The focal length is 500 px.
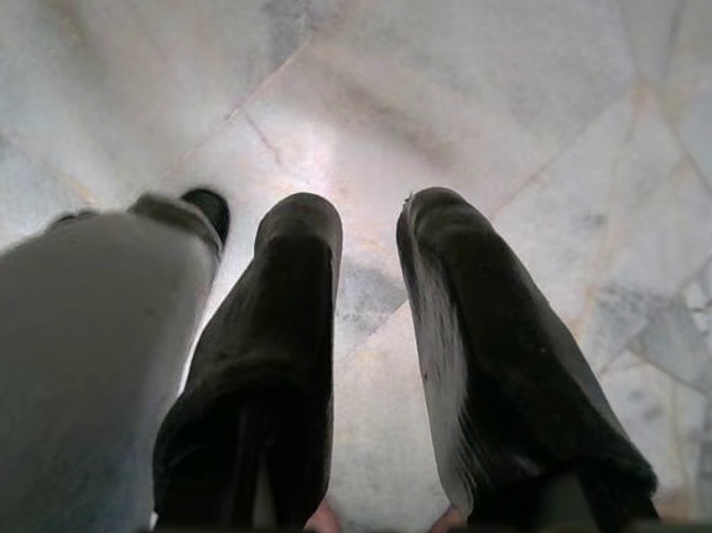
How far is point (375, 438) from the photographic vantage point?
712 millimetres

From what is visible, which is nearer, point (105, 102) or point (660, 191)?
point (105, 102)

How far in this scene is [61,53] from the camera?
1.766 ft

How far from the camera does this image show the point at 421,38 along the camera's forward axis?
617 mm

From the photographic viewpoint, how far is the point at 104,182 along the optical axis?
1.875ft

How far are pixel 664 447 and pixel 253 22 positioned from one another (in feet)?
2.859

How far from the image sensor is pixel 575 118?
2.233 feet

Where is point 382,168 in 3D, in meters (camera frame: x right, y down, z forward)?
(0.033, -0.124, 0.634)

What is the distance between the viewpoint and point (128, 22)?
54.9cm

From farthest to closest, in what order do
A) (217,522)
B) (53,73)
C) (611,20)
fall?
(611,20), (53,73), (217,522)

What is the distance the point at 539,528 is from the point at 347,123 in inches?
22.98

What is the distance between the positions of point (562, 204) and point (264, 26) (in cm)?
45.2

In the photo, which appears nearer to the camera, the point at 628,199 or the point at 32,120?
the point at 32,120

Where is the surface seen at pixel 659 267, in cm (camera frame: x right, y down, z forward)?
(45.1, 0.2, 74.8)

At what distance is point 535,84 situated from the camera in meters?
0.664

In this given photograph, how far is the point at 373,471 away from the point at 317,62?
55.6 centimetres

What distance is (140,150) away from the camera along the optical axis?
1.876ft

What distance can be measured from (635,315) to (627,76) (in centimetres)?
34.7

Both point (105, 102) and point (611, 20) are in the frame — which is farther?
point (611, 20)

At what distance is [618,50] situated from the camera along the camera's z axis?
68.2 cm

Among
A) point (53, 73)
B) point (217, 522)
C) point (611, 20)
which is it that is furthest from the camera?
point (611, 20)

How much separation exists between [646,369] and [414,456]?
386mm

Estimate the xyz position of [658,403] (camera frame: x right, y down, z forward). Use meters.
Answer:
(0.475, 0.216, 0.795)
